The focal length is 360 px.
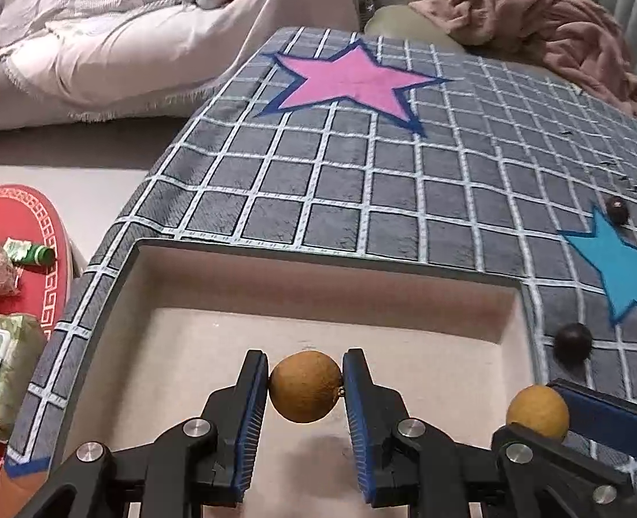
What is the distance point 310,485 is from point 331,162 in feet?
0.717

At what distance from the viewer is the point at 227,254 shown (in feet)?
0.571

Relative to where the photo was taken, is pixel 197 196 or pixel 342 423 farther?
pixel 197 196

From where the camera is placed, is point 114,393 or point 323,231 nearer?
point 114,393

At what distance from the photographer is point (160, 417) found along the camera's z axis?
14.9 centimetres

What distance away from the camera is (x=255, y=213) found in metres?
0.234

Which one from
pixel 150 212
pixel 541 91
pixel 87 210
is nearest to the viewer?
pixel 150 212

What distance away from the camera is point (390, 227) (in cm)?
23.0

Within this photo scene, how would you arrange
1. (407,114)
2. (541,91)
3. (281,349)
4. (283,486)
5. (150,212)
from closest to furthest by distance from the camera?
(283,486) → (281,349) → (150,212) → (407,114) → (541,91)

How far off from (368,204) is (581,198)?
0.213m

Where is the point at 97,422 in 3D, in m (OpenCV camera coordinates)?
(-0.109, 0.081, 0.139)

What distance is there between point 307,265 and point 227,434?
0.347 feet

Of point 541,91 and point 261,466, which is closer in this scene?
point 261,466

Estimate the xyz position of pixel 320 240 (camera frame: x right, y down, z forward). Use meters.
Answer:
(0.001, -0.011, 0.222)

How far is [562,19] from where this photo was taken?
58.9cm

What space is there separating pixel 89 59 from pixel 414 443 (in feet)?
4.149

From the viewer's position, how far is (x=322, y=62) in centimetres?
39.0

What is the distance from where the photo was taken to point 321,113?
312 millimetres

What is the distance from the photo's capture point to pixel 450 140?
29.4 cm

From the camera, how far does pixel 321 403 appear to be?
0.112 metres

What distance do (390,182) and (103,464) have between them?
24.4cm

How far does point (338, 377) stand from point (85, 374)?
11.8cm

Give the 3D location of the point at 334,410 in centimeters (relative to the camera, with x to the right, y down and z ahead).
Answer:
(0.8, 7.1, 15.7)
